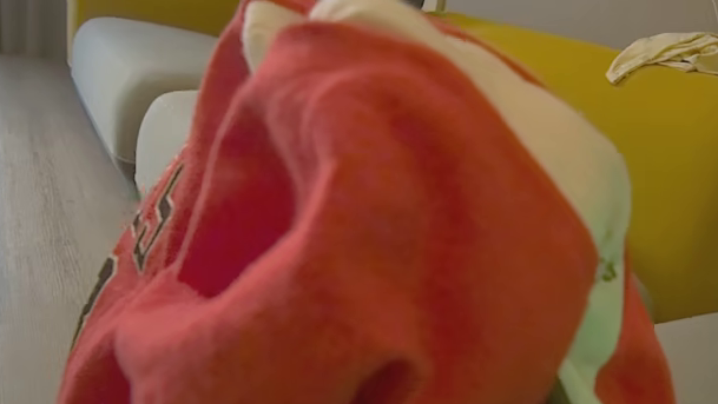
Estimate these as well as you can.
Taking depth into account, the point at x=545, y=60 and the point at x=137, y=86 are 39.3 in apart.
In this image, the depth of the point at x=123, y=52 is roughly 68.8 in.
Along the camera's viewing axis, the point at x=137, y=86 is 61.0 in out.
A string stretched from the point at x=647, y=78 to the point at x=123, y=52 would measure 55.4 in.
Seen from the camera, the point at x=545, y=60 lies further off than the point at x=647, y=78 by about 7.0 in.
The z-distance from the camera to the point at x=691, y=197 is 33.2 in.
The point at x=98, y=44 sits 77.7 in from the camera.
